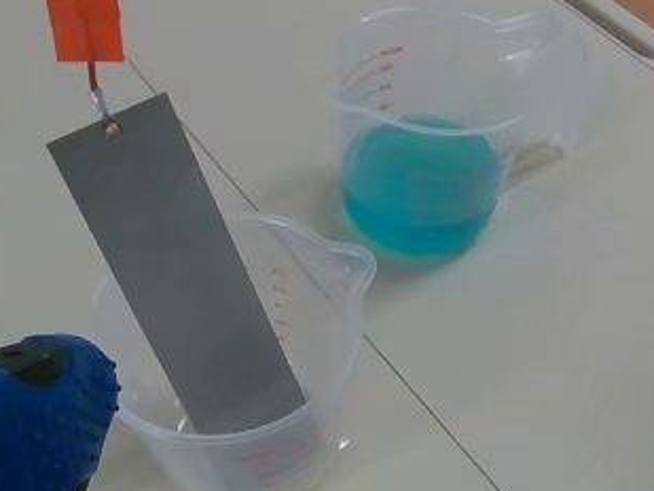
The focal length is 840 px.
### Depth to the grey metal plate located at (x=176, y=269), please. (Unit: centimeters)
29.6

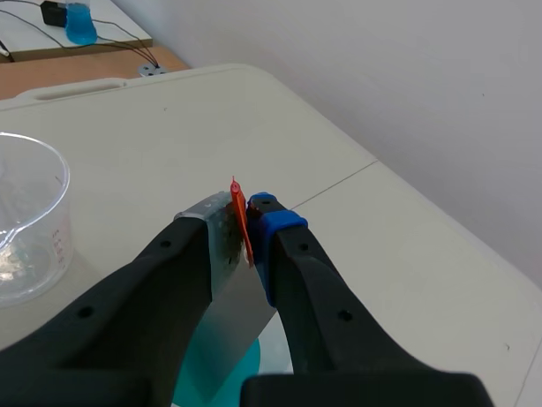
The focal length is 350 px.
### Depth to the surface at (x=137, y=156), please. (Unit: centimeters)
35.9

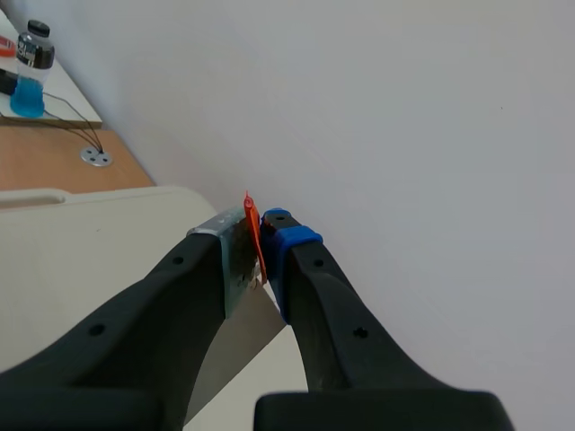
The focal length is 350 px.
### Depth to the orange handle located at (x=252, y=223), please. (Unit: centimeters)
12.4

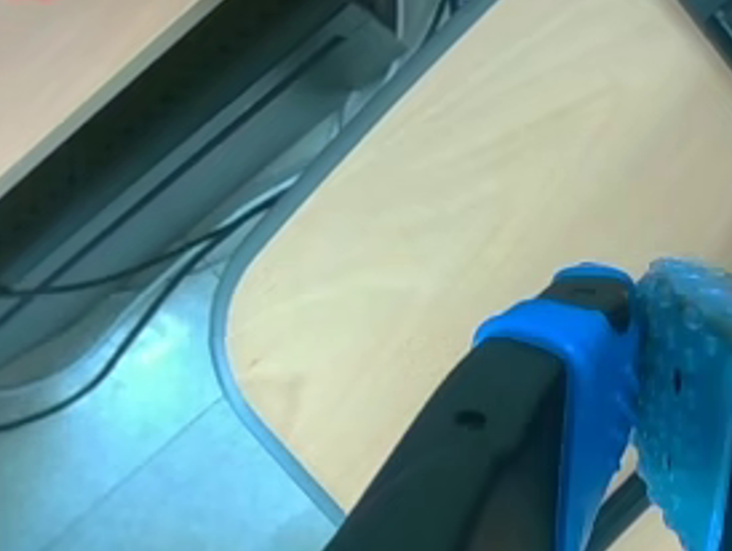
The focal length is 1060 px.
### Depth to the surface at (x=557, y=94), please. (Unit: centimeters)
40.7

